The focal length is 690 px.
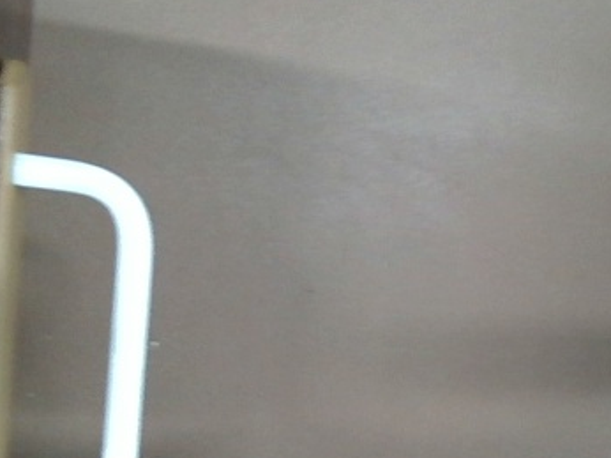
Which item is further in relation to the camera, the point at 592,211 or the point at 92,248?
the point at 592,211

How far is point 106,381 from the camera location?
1.022 feet

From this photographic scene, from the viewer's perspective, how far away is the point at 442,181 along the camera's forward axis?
0.345 meters

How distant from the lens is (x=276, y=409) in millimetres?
327

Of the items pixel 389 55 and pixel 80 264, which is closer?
pixel 80 264

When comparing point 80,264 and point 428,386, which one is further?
point 428,386

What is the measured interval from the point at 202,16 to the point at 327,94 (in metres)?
0.066

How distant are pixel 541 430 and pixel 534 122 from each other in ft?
0.541

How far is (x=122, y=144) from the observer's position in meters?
0.315

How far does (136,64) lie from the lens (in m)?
0.317

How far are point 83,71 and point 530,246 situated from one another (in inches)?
9.10

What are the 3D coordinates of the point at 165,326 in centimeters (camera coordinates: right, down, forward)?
(-6.4, 4.5, 31.7)

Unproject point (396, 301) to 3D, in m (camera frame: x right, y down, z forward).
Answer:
(0.046, 0.036, 0.339)

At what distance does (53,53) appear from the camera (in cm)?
31.0

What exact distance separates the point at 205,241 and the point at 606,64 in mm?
232

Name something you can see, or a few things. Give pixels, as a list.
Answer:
- handle (128, 322)

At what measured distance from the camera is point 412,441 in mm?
340

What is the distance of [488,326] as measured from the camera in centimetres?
34.9
